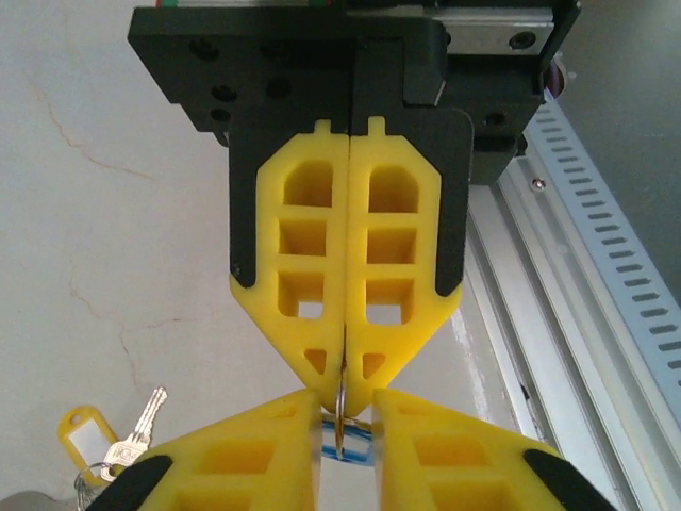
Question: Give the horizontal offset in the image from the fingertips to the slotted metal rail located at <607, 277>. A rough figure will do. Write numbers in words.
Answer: seven inches to the right

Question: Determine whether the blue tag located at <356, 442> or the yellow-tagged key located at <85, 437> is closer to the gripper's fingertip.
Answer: the blue tag

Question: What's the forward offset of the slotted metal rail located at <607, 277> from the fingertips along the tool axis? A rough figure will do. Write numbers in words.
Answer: seven inches

